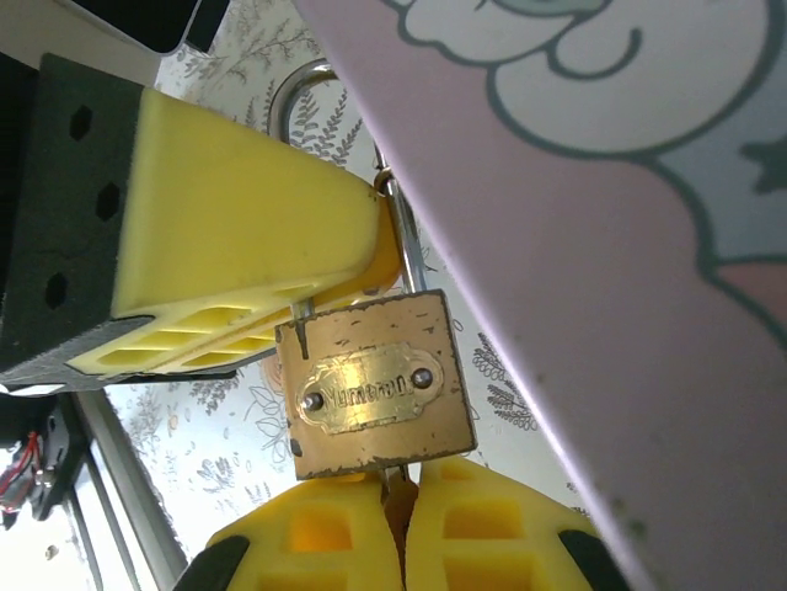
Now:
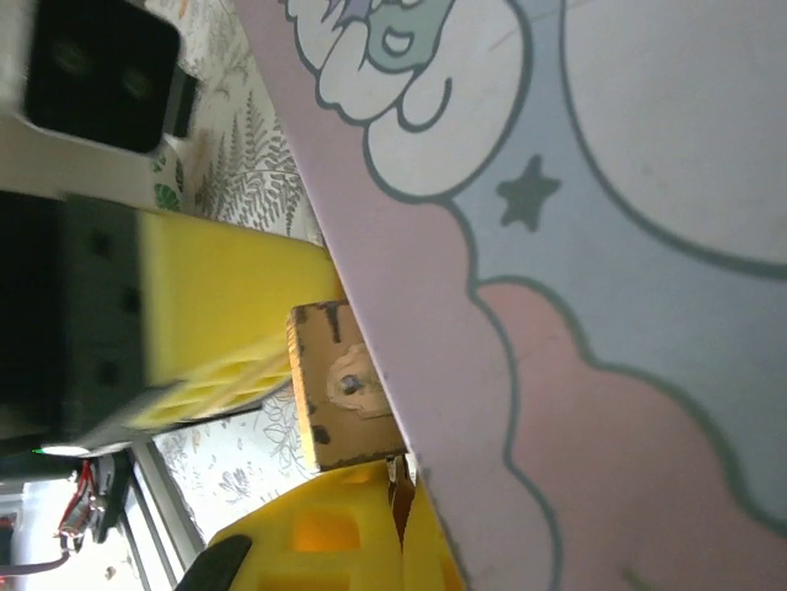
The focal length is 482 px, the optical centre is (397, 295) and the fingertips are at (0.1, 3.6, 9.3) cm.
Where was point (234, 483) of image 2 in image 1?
[215, 472]
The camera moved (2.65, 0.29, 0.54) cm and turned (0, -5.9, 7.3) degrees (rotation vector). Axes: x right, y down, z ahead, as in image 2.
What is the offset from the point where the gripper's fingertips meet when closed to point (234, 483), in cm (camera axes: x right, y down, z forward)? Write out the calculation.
Same point in image 1: (215, 472)
Lens distortion: small
Corrected for the turn = (215, 472) rotated by (0, 5.9, -7.3) degrees = (293, 485)
Disparity in x = 293 - 234 = 59 px
Pixels from centre = 293 - 397 = -104 px
Depth = (focal length * move right - pixels from centre * move ahead) / disparity = (482 * 2.65 - (-104) * 0.54) / 59 = (1277.3 - (-56.16)) / 59 = 1333.46 / 59 = 22.6 cm
Right of the camera = (x - centre x) * depth / focal length = (234 - 397) * 22.6 / 482 = -7.6 cm
Down from the camera = (y - centre y) * depth / focal length = (483 - 295) * 22.6 / 482 = 8.8 cm
From the fingertips = (right, down, depth) - fingertips = (-7.6, 8.8, 22.6) - (0.1, 3.6, 9.3) = (-7.7, 5.2, 13.3) cm
Between the fingers? no
